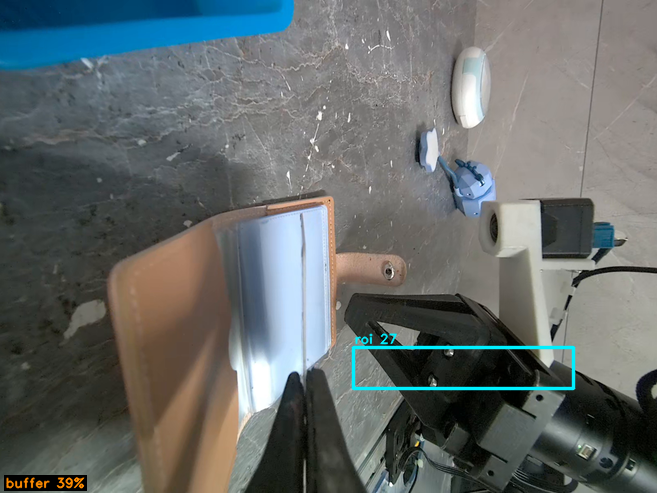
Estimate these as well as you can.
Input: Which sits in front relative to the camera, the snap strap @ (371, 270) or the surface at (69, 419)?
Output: The surface at (69, 419)
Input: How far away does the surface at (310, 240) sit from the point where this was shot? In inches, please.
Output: 6.5 inches
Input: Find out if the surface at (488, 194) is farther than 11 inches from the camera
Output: Yes
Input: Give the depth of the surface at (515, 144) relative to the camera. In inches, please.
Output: 22.6 inches
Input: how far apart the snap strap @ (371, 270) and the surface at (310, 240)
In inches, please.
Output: 2.1 inches
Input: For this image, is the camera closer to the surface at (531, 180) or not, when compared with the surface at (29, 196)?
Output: No
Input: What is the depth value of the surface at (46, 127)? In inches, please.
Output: 2.9 inches
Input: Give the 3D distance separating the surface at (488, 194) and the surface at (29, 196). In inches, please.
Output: 20.9 inches
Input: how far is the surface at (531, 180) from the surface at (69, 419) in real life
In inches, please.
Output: 27.6 inches
